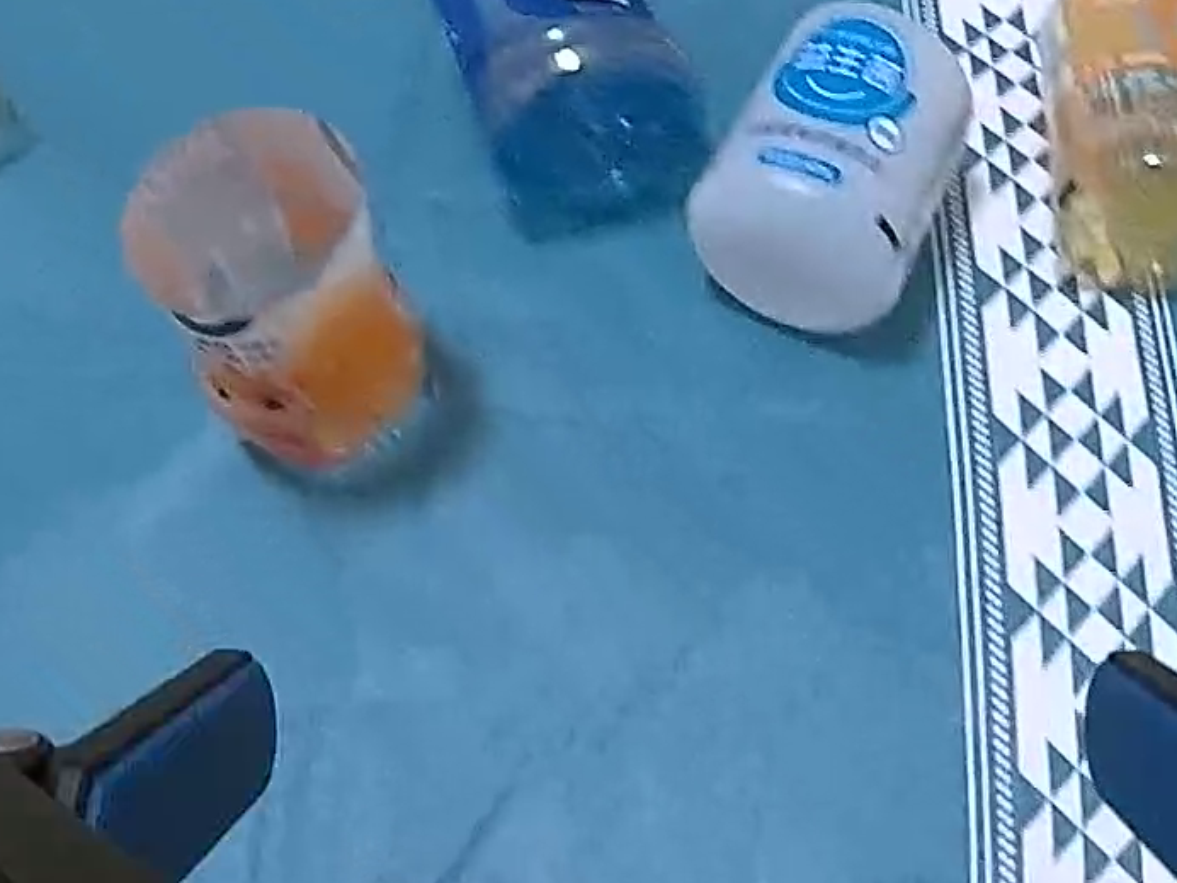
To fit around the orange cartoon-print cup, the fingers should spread 47 millimeters.
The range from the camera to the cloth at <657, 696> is 302 millimeters.
